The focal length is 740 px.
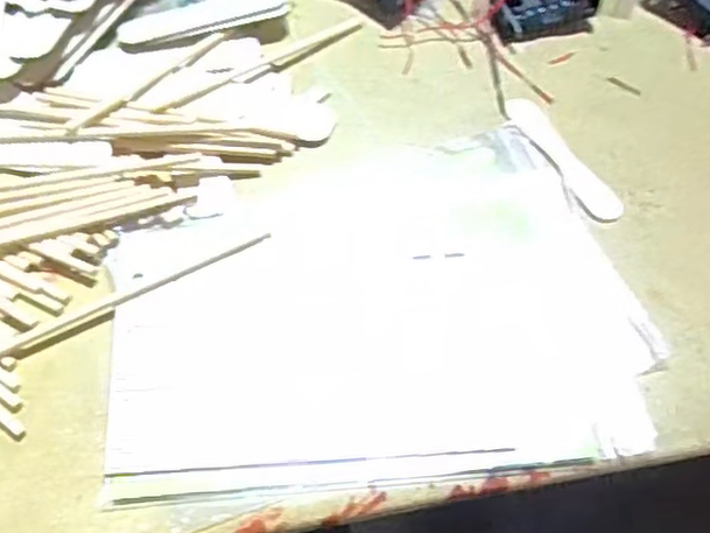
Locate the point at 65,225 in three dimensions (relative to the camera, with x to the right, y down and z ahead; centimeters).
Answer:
(-15.1, -2.1, 37.7)

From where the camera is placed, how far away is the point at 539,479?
326 mm

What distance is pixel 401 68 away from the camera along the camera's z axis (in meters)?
0.458

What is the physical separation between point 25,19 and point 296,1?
0.167 m

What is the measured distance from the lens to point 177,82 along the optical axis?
1.424ft

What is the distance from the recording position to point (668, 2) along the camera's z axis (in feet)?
1.597

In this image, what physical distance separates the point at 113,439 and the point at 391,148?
21.7cm

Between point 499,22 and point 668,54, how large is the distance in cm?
10.1

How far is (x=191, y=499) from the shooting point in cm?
30.9

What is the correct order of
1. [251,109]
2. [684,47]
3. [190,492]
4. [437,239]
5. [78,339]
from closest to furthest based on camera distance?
[190,492] < [78,339] < [437,239] < [251,109] < [684,47]

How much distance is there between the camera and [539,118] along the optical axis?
0.434m

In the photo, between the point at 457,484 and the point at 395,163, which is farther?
the point at 395,163

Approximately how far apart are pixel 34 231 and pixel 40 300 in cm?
4.0

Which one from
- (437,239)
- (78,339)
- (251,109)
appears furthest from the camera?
(251,109)

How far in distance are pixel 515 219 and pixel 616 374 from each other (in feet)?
0.307

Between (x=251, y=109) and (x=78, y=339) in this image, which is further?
(x=251, y=109)

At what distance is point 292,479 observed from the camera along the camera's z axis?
0.316 meters

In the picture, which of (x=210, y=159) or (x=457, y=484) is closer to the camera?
(x=457, y=484)

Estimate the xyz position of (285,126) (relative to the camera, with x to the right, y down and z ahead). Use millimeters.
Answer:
(-40, -79, 424)

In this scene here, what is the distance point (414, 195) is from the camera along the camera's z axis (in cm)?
40.1

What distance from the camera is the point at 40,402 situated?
0.331m

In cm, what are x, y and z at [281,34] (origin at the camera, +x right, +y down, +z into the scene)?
(-4.6, -14.3, 46.6)

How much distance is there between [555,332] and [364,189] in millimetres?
125
